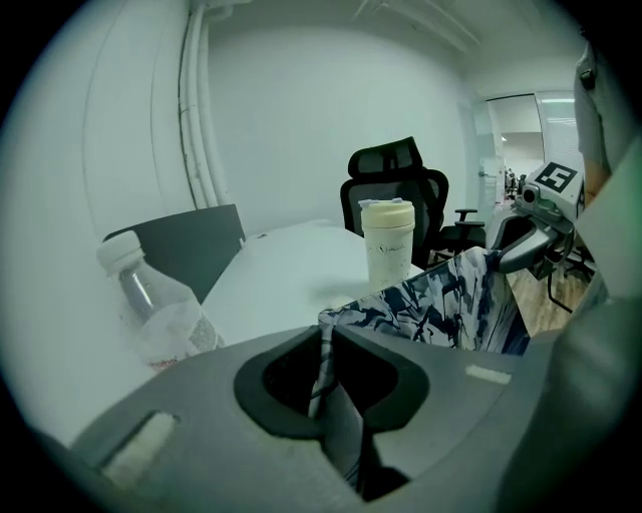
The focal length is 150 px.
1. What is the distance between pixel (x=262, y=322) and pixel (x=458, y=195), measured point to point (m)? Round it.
2.65
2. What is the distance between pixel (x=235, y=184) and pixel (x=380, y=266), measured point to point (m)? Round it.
1.09
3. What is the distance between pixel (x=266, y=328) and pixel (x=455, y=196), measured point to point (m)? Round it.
2.56
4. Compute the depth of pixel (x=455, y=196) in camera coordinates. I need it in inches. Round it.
64
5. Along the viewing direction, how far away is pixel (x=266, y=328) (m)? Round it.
0.27
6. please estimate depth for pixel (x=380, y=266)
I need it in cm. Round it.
26
